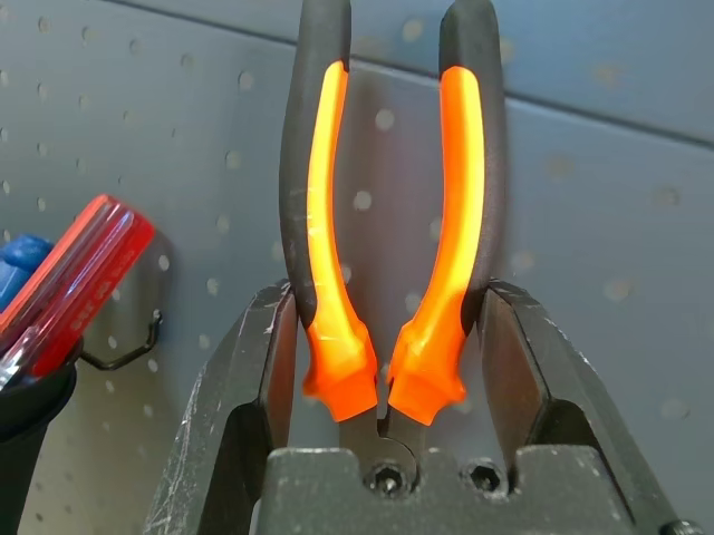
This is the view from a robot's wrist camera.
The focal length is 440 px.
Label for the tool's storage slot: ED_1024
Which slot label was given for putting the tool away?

The slot label given is ED_1024.

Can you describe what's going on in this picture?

A pair of pliers with orange and black handles is seen between the dark jaws of a gripper, with the handles pointing up. Behind it is a grey panel dotted with small holes. On the left are a shiny red handle, something blue and a bent dark hook.

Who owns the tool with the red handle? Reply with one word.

Unknown

The pliers at column 454, row 212 are how far from the camera? Answer in mm. Digits only.

124

Can you tell how far the spot at pixel column 161, row 159 is from the camera? Answer in mm. Digits only.

171

Who's closer to the camera, the spot at pixel column 263, row 258 or the spot at pixel column 125, row 328?

spot at pixel column 263, row 258

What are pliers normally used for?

They are used for gripping, bending or cutting things such as wire.

